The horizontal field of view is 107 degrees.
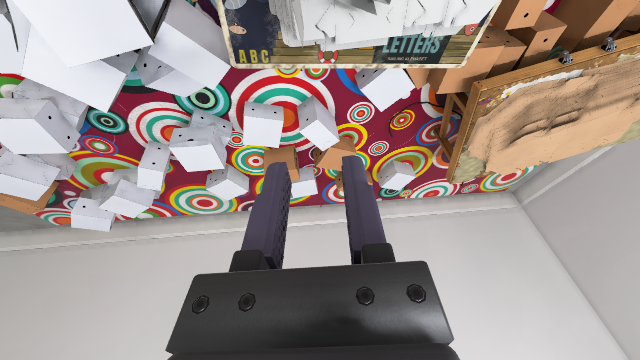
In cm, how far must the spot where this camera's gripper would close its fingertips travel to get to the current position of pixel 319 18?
37.4

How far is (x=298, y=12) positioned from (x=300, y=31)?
0.019m

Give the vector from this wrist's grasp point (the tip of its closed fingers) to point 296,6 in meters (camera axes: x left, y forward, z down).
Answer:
(0.023, 0.129, -0.184)

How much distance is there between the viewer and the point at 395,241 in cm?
128.7

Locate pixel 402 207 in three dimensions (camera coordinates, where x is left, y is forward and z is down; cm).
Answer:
(-48.7, 140.1, 16.2)

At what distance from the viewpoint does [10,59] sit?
0.512 metres

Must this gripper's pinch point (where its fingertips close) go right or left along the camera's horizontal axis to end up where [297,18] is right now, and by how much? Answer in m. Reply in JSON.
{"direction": "left", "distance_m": 0.022}

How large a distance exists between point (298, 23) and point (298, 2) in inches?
1.70

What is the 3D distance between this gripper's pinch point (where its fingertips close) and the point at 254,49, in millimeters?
412

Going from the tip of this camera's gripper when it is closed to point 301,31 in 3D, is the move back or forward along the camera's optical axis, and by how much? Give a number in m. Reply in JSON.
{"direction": "forward", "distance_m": 0.164}

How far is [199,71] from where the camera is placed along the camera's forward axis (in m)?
0.465

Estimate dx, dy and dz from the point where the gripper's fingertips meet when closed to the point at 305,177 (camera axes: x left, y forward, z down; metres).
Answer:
(0.060, 0.889, -0.006)

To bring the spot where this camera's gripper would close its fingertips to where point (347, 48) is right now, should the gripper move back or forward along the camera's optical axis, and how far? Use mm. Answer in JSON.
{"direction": "forward", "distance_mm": 331}

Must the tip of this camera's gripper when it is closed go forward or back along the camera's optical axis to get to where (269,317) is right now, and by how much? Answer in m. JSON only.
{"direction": "back", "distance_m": 0.070}

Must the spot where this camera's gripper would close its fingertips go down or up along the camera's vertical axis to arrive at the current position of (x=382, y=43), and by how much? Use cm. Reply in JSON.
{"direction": "up", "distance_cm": 26.0}

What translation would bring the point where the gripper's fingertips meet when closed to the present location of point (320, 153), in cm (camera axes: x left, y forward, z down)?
(-0.4, 85.6, -10.5)

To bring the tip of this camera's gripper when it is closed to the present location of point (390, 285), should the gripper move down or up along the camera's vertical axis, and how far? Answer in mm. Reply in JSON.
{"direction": "down", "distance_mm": 33}

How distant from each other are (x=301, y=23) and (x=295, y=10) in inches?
2.45

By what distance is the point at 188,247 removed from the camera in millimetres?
1193

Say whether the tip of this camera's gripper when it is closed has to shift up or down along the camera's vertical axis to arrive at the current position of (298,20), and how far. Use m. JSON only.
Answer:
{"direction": "up", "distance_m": 0.175}
